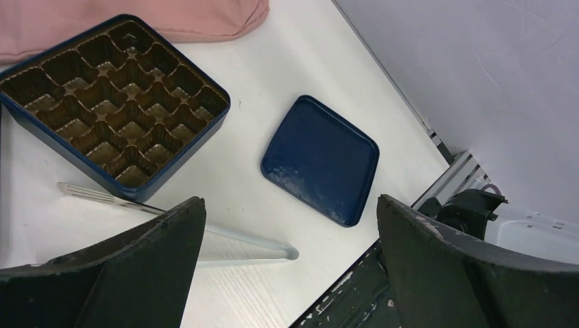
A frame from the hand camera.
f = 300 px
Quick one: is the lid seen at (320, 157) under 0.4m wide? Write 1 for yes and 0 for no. 1
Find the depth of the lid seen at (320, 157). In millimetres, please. 501mm
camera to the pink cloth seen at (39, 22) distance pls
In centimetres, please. 35cm
